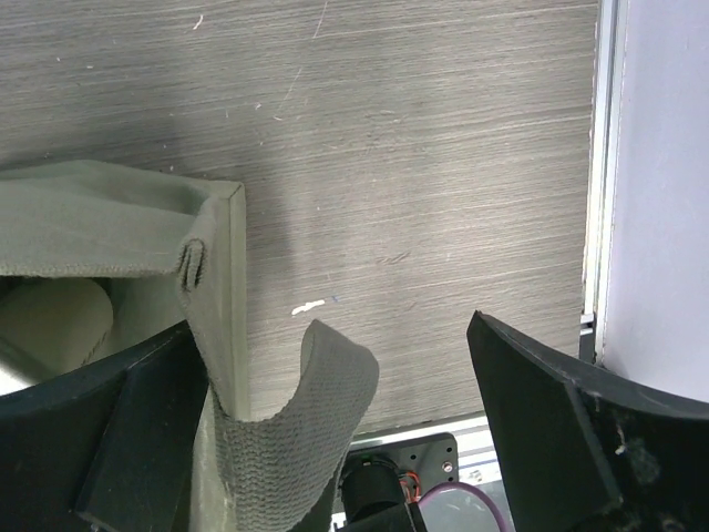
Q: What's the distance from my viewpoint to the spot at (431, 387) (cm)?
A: 45.3 centimeters
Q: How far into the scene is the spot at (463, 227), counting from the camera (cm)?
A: 40.6 centimeters
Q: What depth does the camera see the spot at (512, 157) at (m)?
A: 0.394 meters
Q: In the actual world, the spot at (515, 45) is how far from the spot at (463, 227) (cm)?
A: 16.0 centimeters
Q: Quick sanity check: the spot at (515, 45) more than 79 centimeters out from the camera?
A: No
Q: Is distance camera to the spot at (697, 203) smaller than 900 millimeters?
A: Yes
